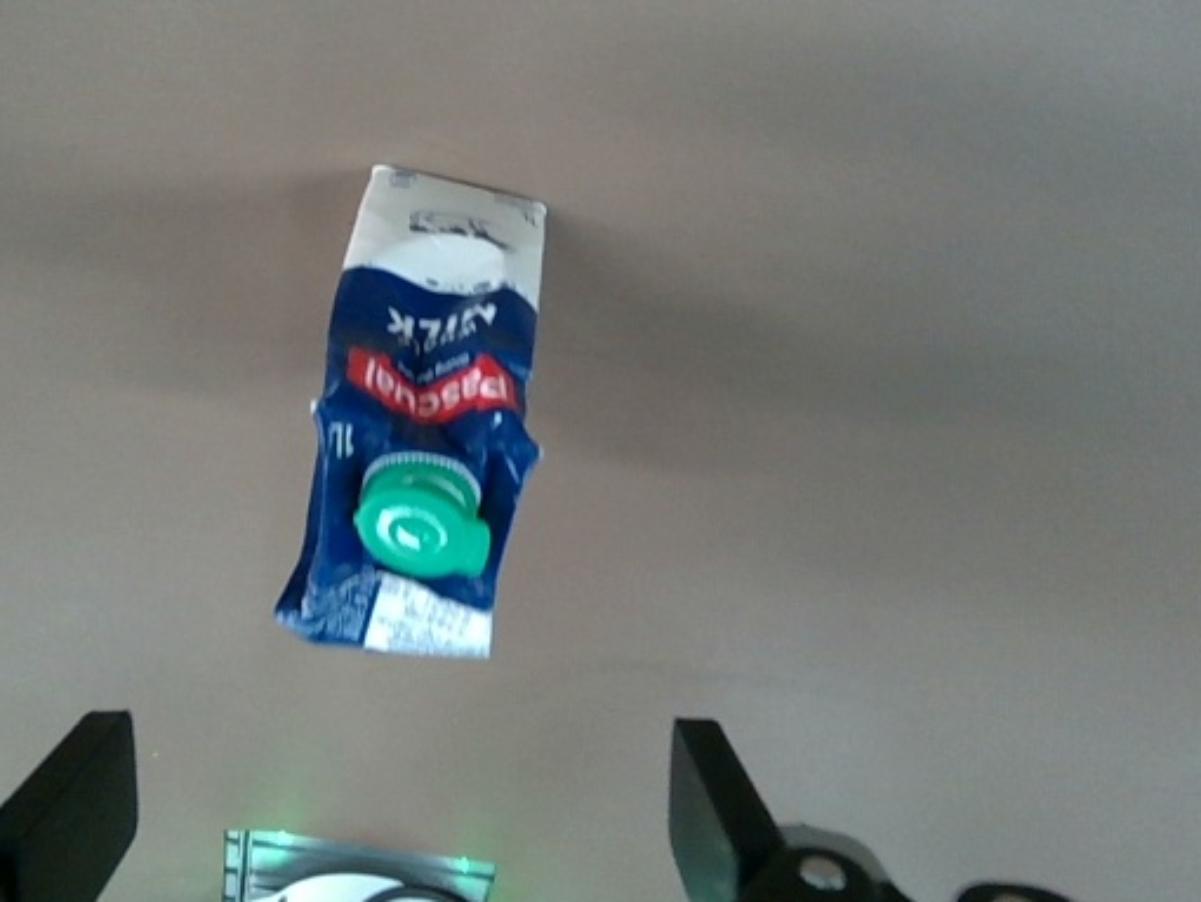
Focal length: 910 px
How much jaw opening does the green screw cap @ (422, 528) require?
3.0 cm
